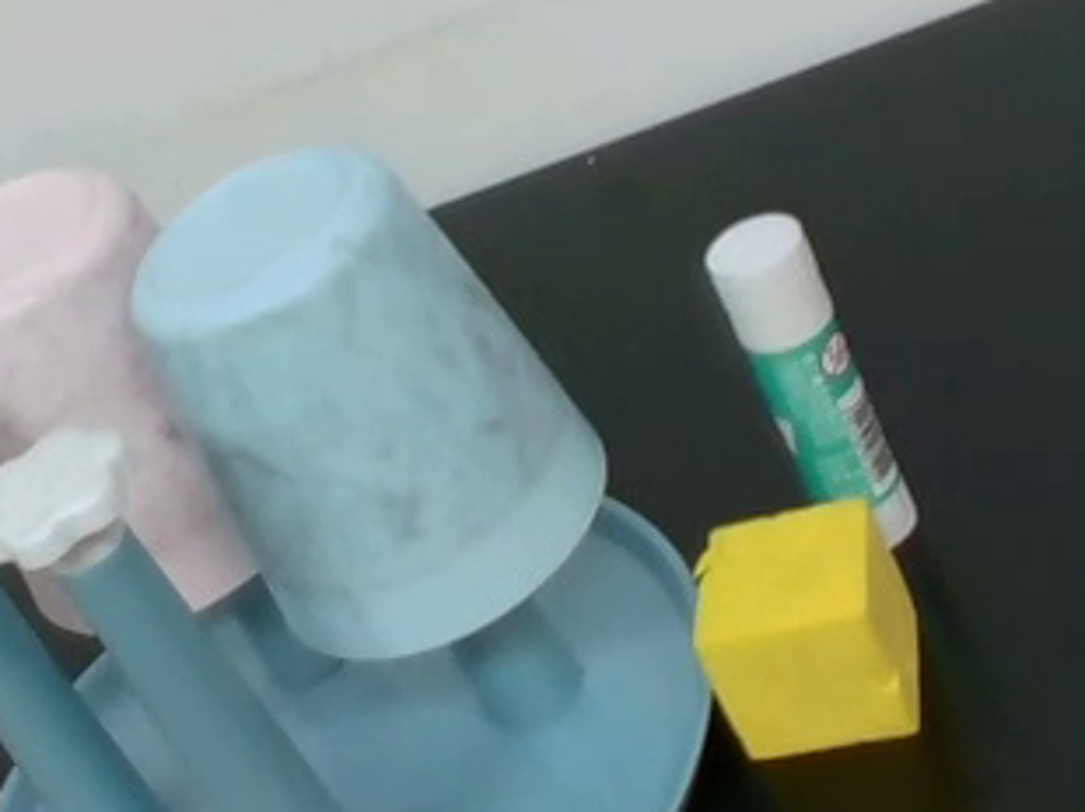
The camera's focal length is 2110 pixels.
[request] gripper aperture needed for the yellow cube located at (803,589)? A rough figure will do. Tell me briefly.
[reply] Edge to edge, the yellow cube located at (803,589) spans 4 centimeters.
